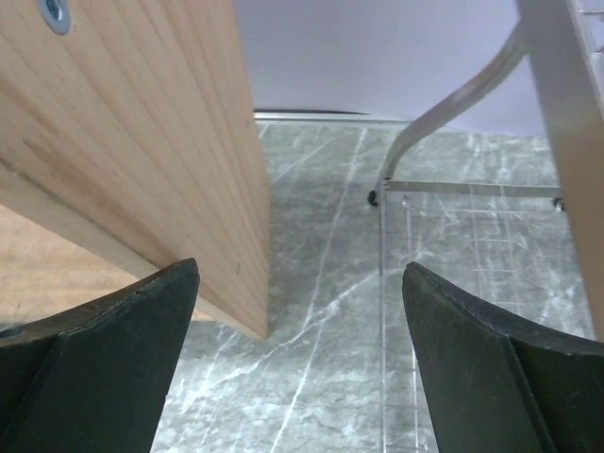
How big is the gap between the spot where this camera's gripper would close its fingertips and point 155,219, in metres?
0.06

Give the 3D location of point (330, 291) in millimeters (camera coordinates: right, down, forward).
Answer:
(28, 86, 477)

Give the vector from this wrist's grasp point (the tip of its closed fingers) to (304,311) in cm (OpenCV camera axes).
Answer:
(0.0, 9.2, 31.9)

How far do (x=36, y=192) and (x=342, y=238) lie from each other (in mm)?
437

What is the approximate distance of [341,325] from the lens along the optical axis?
0.46 metres

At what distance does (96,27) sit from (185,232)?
0.08m

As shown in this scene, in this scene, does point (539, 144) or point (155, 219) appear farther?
point (539, 144)

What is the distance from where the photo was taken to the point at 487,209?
20.42 inches

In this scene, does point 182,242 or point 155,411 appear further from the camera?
point 182,242

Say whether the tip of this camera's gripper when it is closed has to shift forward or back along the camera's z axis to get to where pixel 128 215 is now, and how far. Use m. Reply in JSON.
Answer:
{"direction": "back", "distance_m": 0.036}

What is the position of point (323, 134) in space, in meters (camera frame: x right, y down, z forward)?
(0.022, -0.136, 0.563)

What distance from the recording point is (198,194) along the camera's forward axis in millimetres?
177

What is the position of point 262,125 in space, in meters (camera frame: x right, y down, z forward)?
(-0.071, -0.152, 0.569)

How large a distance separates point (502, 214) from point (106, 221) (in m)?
0.53

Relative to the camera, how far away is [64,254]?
0.27 meters

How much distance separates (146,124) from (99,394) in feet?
0.28

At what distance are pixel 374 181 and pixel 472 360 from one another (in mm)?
462

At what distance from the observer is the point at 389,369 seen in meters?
0.44

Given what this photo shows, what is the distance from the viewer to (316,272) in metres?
0.49

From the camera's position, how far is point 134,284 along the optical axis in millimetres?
115

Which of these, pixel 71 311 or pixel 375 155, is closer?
pixel 71 311

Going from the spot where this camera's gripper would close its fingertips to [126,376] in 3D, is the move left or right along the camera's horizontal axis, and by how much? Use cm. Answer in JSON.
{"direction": "left", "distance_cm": 4.2}

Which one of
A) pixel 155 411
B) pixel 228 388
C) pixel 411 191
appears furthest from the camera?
pixel 411 191

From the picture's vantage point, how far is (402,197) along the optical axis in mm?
524

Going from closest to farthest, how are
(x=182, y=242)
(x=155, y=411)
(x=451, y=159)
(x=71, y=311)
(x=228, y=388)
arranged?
(x=71, y=311), (x=155, y=411), (x=182, y=242), (x=228, y=388), (x=451, y=159)

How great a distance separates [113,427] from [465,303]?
9.4 cm

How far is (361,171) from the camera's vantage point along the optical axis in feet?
1.77
